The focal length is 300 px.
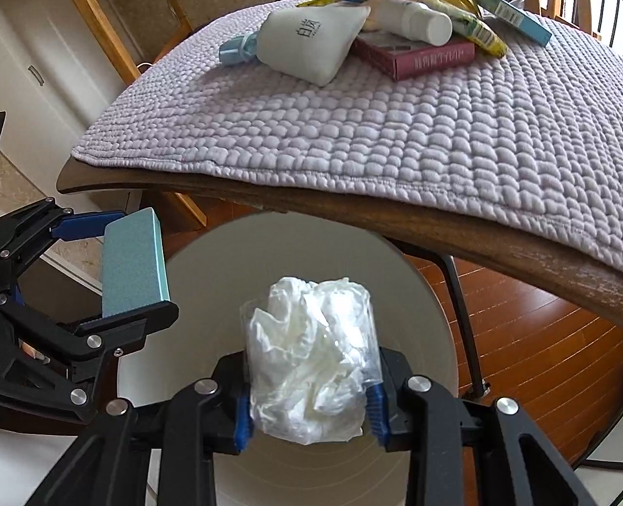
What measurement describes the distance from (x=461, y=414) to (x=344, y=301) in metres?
0.052

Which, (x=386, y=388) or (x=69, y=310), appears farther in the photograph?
(x=69, y=310)

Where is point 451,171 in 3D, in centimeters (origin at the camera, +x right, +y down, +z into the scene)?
(7.6, -4.5, 14.9)

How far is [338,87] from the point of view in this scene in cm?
21.1

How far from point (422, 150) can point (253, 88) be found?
17.1cm

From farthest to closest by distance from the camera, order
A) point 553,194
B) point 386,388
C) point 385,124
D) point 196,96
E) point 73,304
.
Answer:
point 73,304 → point 196,96 → point 385,124 → point 553,194 → point 386,388

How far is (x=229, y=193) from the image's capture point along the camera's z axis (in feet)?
0.668

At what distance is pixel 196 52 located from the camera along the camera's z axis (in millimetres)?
371

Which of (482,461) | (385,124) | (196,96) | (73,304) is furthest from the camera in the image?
(73,304)

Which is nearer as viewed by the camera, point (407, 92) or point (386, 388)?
point (386, 388)

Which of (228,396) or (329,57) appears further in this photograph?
(329,57)

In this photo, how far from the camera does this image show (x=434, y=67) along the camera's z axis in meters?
0.192

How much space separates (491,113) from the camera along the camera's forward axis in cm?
16.0

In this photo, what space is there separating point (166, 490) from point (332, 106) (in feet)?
0.733

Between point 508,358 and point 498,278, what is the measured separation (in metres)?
0.347

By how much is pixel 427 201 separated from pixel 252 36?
26.6cm

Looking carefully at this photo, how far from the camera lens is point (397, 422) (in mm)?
70

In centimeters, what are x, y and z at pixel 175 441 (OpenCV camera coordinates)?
(-3.2, 4.4, 5.5)

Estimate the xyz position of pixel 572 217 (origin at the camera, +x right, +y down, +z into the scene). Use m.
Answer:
(0.140, -0.021, 0.116)

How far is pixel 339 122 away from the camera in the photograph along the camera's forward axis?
0.620 feet

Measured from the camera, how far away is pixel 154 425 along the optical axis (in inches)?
2.55

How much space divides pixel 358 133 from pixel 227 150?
95mm

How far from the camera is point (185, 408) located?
68 mm
